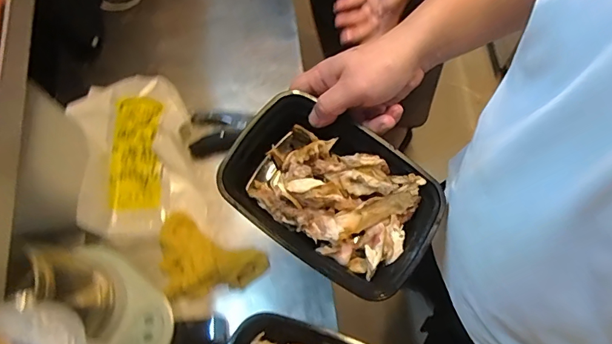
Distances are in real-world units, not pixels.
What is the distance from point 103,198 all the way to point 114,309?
0.184 metres

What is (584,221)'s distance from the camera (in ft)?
0.790

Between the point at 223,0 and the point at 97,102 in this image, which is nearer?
the point at 97,102

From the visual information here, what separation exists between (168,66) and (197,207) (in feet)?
0.905

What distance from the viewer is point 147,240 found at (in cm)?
70.5

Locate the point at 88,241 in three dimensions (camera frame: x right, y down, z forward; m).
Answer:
(-0.325, 0.105, 0.679)

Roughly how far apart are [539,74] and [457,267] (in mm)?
198

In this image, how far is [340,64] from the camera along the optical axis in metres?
0.428

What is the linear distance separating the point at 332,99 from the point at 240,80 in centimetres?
40.9

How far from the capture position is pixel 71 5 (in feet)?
2.587

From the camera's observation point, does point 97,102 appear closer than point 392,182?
No

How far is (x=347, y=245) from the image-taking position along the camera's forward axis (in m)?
0.431

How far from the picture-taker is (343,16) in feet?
2.121

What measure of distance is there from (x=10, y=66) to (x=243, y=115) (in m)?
0.325

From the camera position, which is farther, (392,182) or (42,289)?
(42,289)

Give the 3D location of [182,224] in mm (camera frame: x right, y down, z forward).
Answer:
(-189, 82, 688)

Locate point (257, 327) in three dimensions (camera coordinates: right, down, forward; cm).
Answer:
(-4.3, 14.1, 39.8)

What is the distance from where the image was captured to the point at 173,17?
83.9cm

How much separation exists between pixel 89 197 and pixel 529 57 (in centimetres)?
63.6

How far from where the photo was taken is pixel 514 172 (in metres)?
0.294

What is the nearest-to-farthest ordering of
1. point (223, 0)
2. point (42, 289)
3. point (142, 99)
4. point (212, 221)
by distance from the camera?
point (42, 289), point (212, 221), point (142, 99), point (223, 0)

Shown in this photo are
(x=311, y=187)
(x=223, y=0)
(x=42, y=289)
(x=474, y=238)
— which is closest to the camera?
(x=474, y=238)

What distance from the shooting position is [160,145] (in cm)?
72.1
